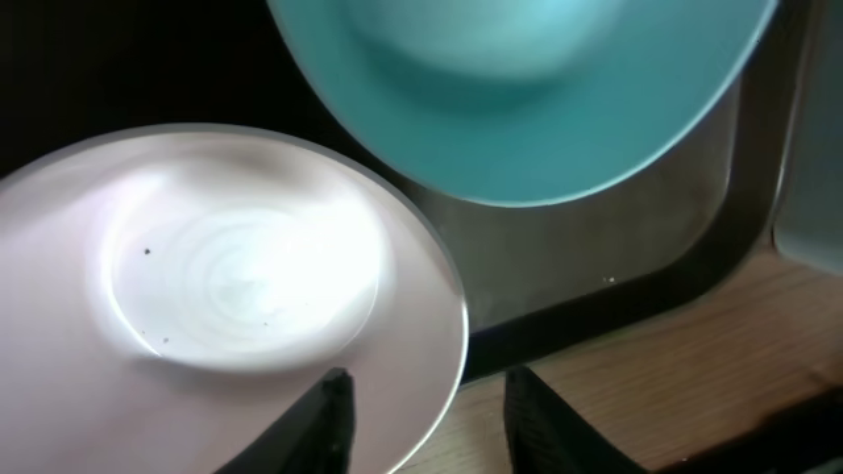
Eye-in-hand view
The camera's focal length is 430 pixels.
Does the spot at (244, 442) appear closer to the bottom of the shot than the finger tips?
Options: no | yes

yes

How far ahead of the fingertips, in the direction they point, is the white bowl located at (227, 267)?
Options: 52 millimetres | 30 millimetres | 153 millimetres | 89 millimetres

52 millimetres

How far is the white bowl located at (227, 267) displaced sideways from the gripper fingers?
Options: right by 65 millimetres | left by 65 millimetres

left by 65 millimetres

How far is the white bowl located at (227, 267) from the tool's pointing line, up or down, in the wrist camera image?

Up by 1 millimetre

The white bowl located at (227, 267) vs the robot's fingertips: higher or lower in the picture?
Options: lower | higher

higher

